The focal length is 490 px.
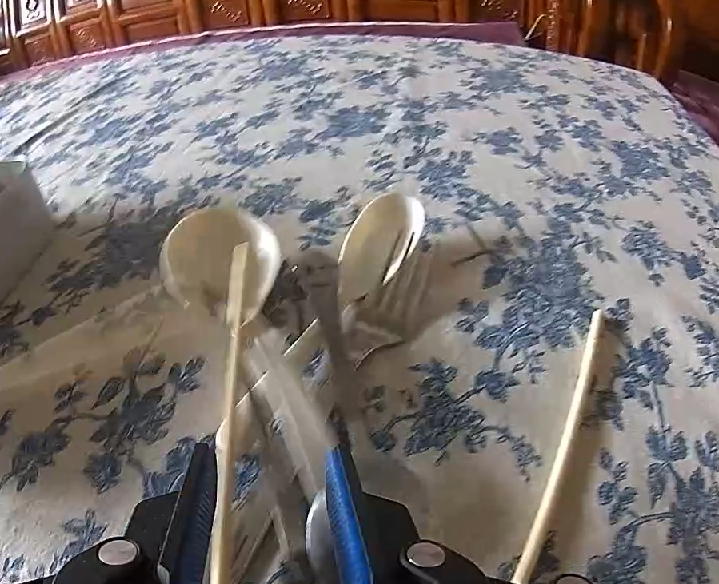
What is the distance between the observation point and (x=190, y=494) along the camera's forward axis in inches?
3.64

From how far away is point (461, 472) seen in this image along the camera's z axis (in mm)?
166

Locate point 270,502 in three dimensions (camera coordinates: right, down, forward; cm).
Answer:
(-2.9, 7.3, 15.7)

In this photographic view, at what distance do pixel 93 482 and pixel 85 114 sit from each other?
45.1cm

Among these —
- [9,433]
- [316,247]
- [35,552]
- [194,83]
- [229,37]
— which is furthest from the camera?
[229,37]

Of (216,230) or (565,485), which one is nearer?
(565,485)

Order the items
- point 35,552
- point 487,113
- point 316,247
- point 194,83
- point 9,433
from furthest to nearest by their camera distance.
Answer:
1. point 194,83
2. point 487,113
3. point 316,247
4. point 9,433
5. point 35,552

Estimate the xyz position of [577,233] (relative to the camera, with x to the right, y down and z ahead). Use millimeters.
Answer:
(128, -36, 267)

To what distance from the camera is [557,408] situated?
18.5 cm

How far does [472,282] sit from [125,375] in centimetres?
16.8

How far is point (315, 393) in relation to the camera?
0.185 m

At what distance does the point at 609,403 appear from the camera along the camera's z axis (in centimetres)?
18.5

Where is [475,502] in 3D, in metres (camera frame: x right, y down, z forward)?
(0.043, 0.071, 0.158)

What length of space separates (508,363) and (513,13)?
1154mm

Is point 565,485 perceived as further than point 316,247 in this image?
No

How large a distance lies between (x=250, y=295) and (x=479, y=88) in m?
0.336

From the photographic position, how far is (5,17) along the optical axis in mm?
1211

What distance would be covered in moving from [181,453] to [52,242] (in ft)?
0.649

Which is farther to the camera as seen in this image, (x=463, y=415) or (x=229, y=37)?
(x=229, y=37)

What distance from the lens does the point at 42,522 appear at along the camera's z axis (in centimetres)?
14.4

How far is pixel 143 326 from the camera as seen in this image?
220mm

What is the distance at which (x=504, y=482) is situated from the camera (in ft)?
0.533

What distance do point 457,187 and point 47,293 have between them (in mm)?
254
